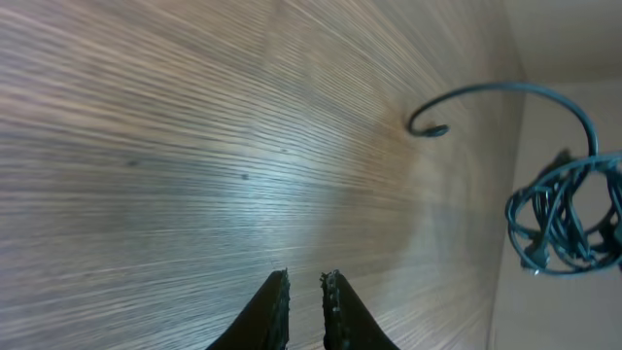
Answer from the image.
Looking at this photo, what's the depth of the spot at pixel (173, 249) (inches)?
~5.9 in
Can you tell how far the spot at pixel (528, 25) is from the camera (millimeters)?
~643 mm
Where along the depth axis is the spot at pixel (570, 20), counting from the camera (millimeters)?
~611 mm
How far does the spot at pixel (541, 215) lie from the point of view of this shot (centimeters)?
~29.9 cm
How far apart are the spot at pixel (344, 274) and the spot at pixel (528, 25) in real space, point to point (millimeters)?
~687 mm
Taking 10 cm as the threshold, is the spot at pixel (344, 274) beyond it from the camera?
Yep
